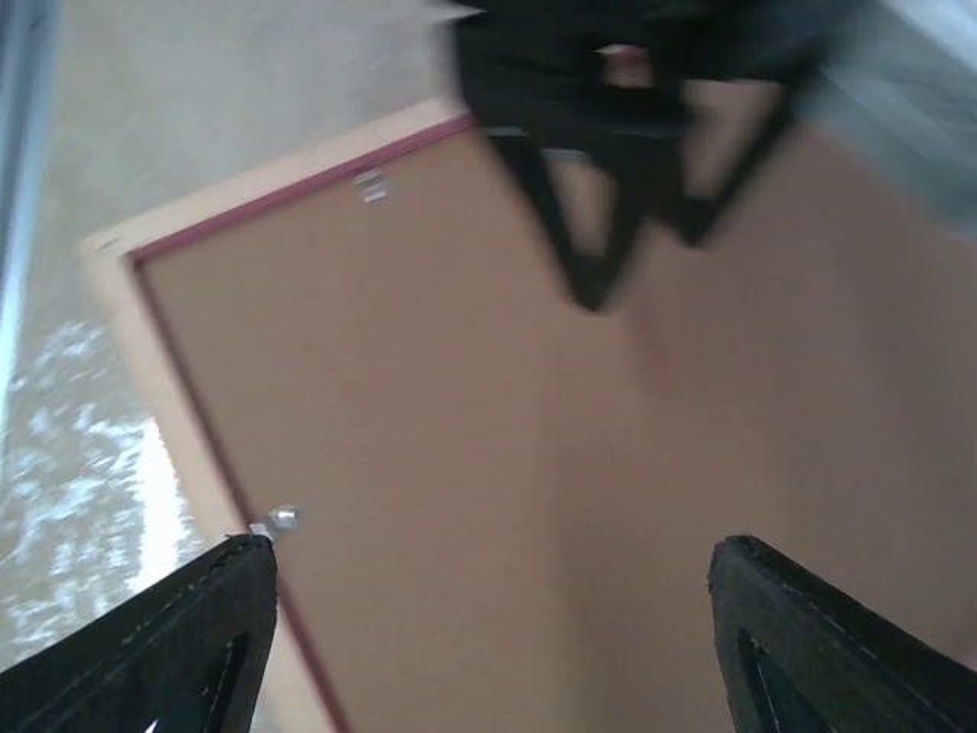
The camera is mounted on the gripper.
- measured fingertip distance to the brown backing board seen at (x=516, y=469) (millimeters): 151
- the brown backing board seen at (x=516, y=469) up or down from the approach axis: down
